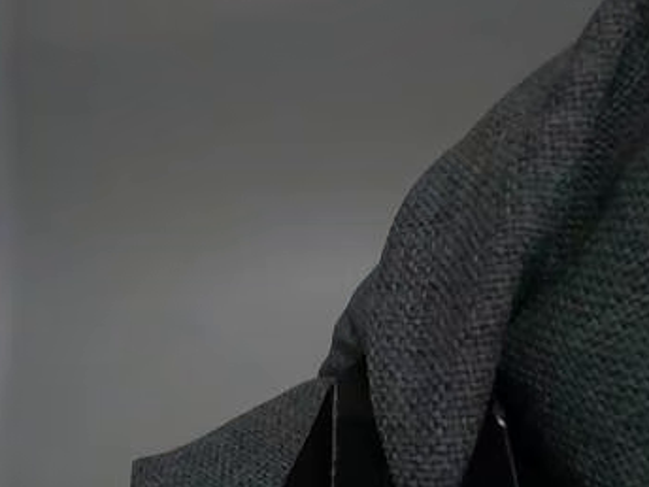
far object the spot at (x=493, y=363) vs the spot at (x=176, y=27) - the spot at (x=176, y=27)
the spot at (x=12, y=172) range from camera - 18.3 inches
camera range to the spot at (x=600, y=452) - 3.0 inches
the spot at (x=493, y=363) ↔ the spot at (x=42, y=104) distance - 16.8 inches
